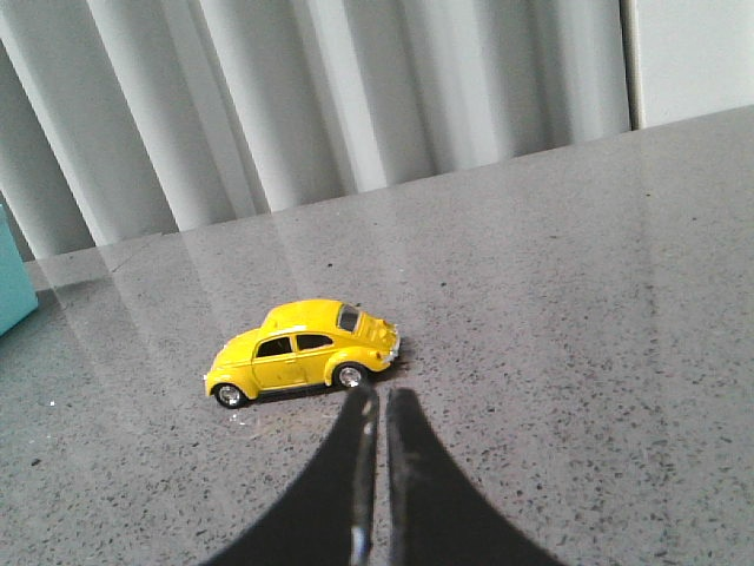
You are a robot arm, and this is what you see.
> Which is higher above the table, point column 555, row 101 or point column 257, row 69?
point column 257, row 69
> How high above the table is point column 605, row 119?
around 0.017 m
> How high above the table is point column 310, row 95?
around 0.111 m
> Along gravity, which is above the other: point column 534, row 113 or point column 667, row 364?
point column 534, row 113
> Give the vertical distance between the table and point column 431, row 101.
around 0.072 m
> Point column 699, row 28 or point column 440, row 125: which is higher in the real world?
point column 699, row 28
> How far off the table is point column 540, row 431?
around 0.000 m
